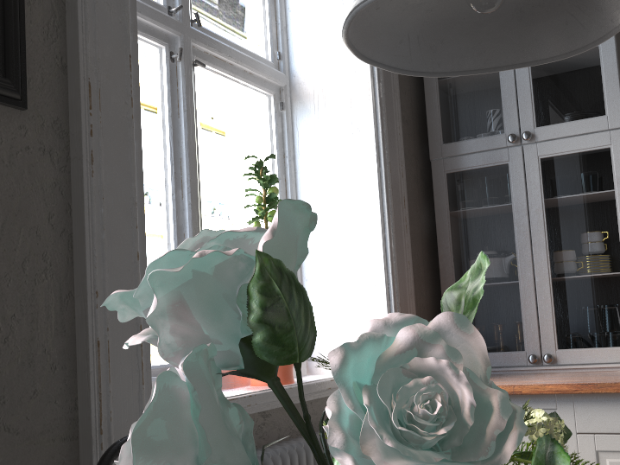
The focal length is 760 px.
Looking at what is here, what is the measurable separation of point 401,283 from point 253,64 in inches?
40.3

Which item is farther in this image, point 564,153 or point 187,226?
point 564,153

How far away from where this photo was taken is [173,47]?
2580 mm

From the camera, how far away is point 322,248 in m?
3.05

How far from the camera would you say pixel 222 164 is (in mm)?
9002

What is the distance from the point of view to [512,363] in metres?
3.08

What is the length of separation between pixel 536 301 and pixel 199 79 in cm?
646

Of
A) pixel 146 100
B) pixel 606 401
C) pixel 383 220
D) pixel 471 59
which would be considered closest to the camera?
pixel 471 59

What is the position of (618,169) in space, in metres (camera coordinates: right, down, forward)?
(1.20, -0.24, 2.94)

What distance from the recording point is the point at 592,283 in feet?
9.72

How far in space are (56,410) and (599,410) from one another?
1774 millimetres

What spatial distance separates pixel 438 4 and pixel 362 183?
1.90 meters

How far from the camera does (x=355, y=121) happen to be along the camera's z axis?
3.03 metres

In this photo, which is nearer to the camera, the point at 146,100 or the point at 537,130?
the point at 537,130

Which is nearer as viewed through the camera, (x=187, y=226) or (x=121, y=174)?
(x=121, y=174)

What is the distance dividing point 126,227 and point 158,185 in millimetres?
6411

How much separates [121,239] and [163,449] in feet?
4.62

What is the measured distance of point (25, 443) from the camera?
4.61 ft

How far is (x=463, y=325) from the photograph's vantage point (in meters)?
0.25

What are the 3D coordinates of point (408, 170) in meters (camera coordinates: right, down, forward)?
(0.42, -0.26, 3.25)

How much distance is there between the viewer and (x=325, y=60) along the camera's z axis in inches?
123

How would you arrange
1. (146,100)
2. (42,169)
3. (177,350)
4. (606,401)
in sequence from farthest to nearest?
(146,100), (606,401), (42,169), (177,350)

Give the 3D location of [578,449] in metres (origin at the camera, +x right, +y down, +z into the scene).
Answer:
(0.89, 0.72, 2.50)
